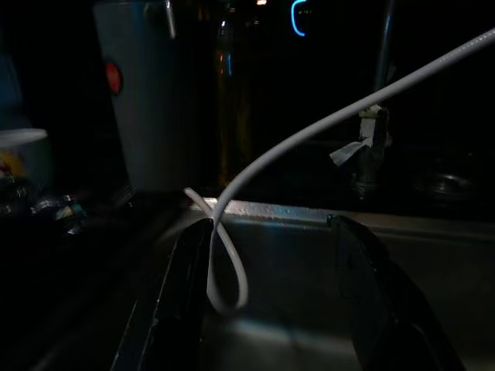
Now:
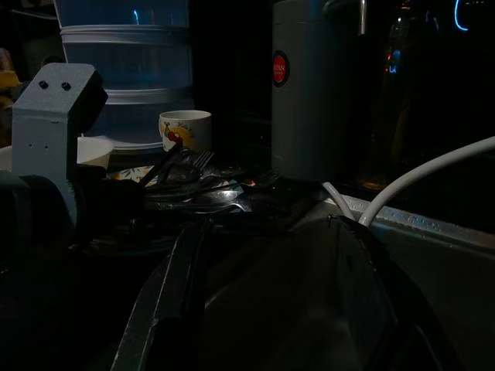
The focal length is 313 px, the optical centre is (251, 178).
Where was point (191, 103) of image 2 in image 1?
[25, 122]
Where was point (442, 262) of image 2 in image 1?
[300, 243]
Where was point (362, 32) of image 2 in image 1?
[173, 36]
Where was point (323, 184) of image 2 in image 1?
[184, 190]
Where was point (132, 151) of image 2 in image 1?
out of view
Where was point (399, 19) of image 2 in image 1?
[223, 24]
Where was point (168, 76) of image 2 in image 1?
out of view
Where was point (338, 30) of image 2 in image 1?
[165, 34]
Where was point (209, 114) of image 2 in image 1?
[45, 135]
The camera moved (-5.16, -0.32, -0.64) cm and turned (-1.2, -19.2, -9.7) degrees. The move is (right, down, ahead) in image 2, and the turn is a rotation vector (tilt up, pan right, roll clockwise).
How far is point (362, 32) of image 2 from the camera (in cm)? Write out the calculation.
Same point in image 1: (173, 36)
Lens distortion: small
Without the rotation = (173, 36) rotated by (1.2, 19.2, 9.7) degrees = (304, 28)
Disparity in x = 304 − 362 = -58 px
Pixels from centre = 304 − 251 = 53 px
Depth = (focal length × move right − pixels from centre × move ahead) / disparity = (313 × (-5.16) − 53 × (-0.64)) / (-58) = (-1615.08 − (-33.92)) / (-58) = -1581.16 / (-58) = 27.3 cm
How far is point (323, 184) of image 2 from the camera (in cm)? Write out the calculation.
Same point in image 1: (184, 190)
Lens distortion: small
Without the rotation = (184, 190) rotated by (1.2, 19.2, 9.7) degrees = (289, 181)
Disparity in x = 289 − 323 = -34 px
Pixels from centre = 289 − 251 = 38 px
Depth = (focal length × move right − pixels from centre × move ahead) / disparity = (313 × (-5.16) − 38 × (-0.64)) / (-34) = (-1615.08 − (-24.32)) / (-34) = -1590.76 / (-34) = 46.8 cm
